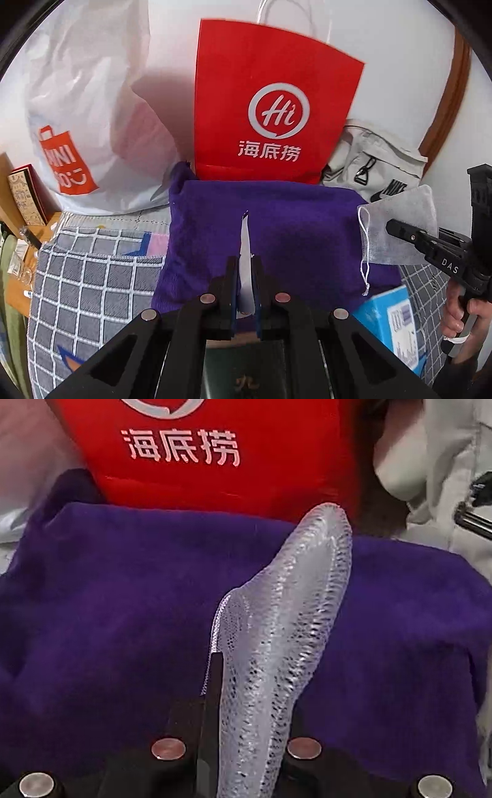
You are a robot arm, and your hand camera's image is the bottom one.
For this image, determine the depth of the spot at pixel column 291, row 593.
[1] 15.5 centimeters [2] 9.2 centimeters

[2] 9.2 centimeters

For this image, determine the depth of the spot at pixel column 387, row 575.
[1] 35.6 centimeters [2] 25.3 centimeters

[2] 25.3 centimeters

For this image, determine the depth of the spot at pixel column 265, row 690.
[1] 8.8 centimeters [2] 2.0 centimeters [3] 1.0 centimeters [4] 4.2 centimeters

[1] 8.8 centimeters

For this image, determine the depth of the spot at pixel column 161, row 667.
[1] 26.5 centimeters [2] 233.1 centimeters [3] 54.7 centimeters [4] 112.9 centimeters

[1] 26.5 centimeters

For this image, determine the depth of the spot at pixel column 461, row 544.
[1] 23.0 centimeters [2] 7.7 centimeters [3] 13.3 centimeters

[1] 23.0 centimeters

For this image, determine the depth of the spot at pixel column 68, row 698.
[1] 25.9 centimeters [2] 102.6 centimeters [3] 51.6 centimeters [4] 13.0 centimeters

[1] 25.9 centimeters

